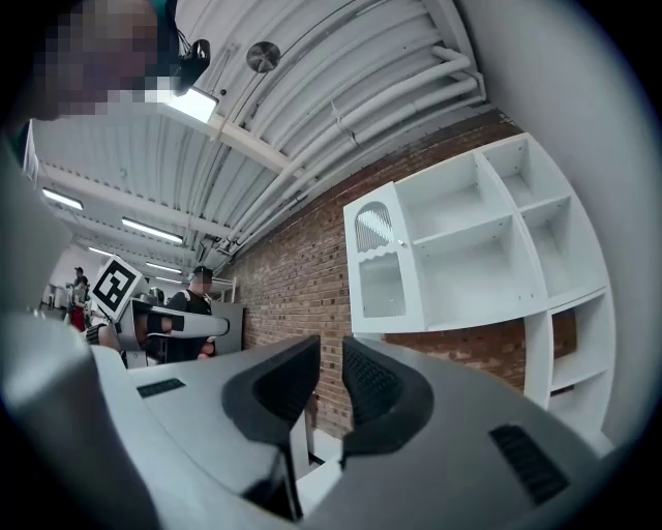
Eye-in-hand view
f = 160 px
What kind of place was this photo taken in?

An indoor workshop or lab

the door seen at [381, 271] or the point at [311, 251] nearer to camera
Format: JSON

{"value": "door seen at [381, 271]"}

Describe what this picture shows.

A fisheye view past dark gripper fingers shows a white shelving unit by a brick wall, with people and a black-and-white square marker on the left under a ceiling with pipes and lights.

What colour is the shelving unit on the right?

White

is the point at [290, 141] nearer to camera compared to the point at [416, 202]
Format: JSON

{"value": false}

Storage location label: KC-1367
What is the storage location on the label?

KC-1367

